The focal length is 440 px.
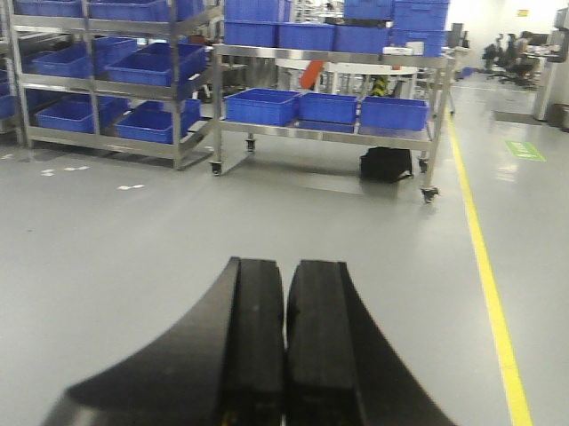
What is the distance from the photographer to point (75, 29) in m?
2.89

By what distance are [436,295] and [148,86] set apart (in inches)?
84.48

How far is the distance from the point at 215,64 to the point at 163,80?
380 mm

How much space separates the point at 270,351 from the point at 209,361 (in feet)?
0.05

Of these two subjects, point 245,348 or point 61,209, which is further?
point 61,209

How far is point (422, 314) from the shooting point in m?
1.62

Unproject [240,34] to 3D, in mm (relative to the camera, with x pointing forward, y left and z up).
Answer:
(2690, 206, 965)

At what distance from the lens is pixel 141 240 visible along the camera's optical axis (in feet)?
6.74

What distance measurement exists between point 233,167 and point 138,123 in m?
0.80

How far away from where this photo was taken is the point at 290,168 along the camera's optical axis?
3.16m

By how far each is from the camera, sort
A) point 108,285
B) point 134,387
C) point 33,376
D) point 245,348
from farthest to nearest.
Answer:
point 108,285 → point 33,376 → point 245,348 → point 134,387

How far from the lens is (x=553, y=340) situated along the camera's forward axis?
1524 mm

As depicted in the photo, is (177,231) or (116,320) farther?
(177,231)

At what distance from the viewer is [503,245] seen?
7.163 feet

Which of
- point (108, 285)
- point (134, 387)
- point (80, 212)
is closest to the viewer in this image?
point (134, 387)

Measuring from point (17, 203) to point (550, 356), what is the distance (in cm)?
252.3

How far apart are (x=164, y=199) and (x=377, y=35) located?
1.55 m

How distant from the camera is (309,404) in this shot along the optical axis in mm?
73

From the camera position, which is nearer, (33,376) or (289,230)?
(33,376)

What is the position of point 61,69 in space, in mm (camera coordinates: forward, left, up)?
(3029, 1453, 838)

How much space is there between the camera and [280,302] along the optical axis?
100 mm

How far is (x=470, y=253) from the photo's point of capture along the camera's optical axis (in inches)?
82.35

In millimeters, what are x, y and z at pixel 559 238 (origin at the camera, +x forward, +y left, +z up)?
(2298, -1483, -242)
